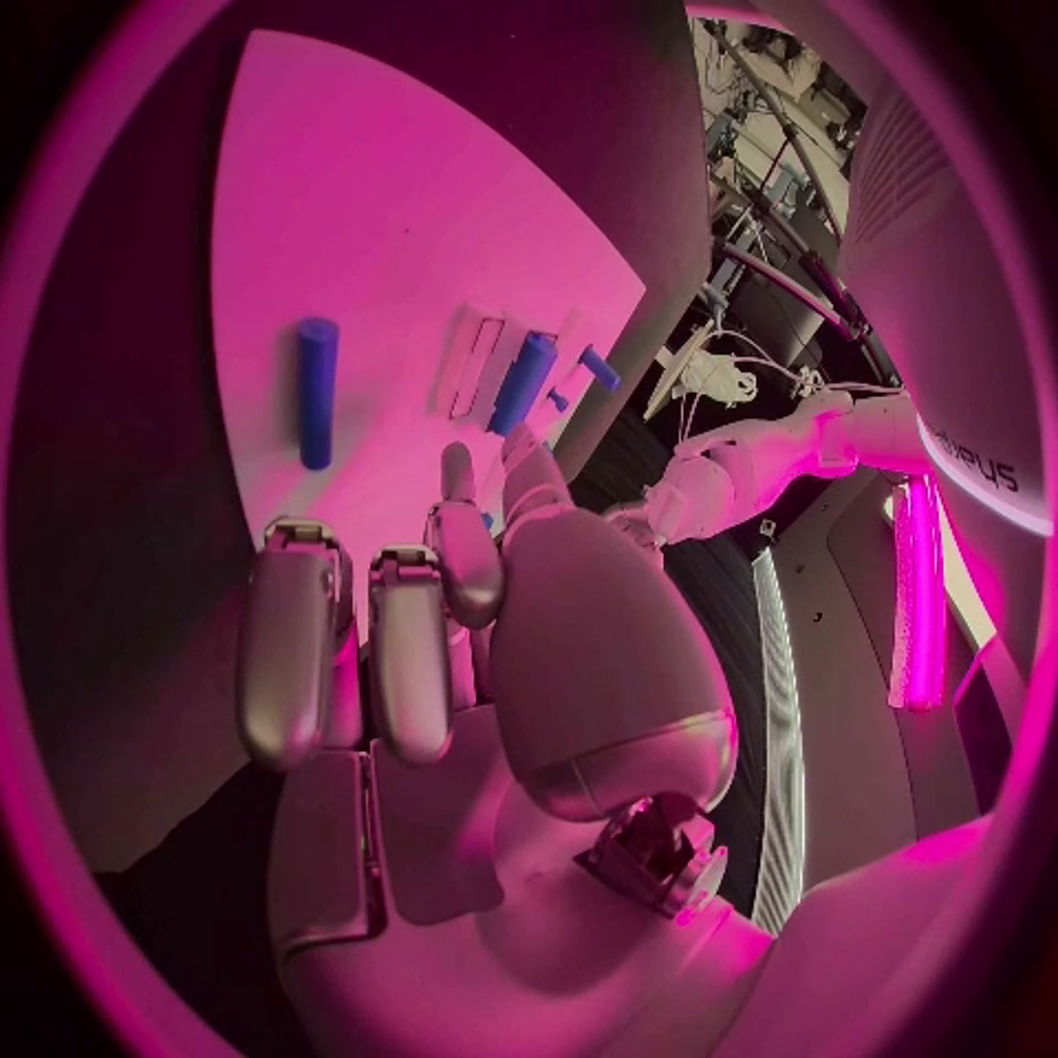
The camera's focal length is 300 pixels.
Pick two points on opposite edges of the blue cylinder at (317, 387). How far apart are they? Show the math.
Physical span: about 4.8 cm
Edge pixels: (317, 318), (317, 470)
Apparent span = 470 - 318 = 152 px
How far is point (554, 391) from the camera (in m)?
0.27
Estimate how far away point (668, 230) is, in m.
0.23
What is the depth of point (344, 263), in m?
0.07
